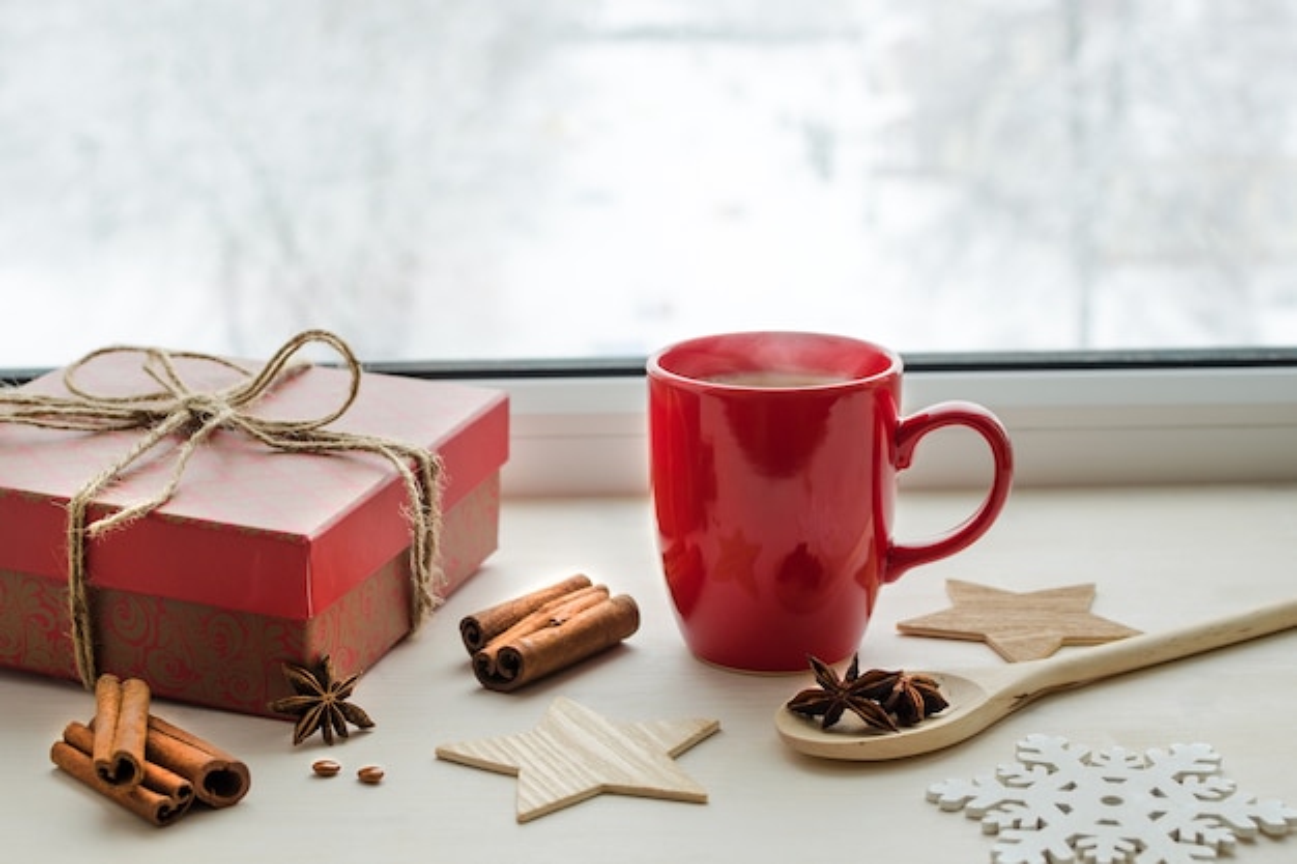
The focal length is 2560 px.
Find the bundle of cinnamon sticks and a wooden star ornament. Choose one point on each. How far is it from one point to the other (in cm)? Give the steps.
Bundle of cinnamon sticks: at (146, 757), depth ~ 75.3 cm
Wooden star ornament: at (587, 759), depth ~ 76.6 cm
Gap in the image plane ~ 13.0 cm
Depth gap = 76.6 - 75.3 = 1.3 cm
Total distance = sqrt(gap in the image plane**2 + depth gap**2) = sqrt(13.0**2 + 1.3**2) = 13.1 cm
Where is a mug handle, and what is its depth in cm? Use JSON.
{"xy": [993, 496], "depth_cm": 82.4}
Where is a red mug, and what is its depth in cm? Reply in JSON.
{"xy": [790, 490], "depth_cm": 79.6}
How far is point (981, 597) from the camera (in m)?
0.890
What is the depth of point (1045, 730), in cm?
79.0
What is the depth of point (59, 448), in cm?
83.9
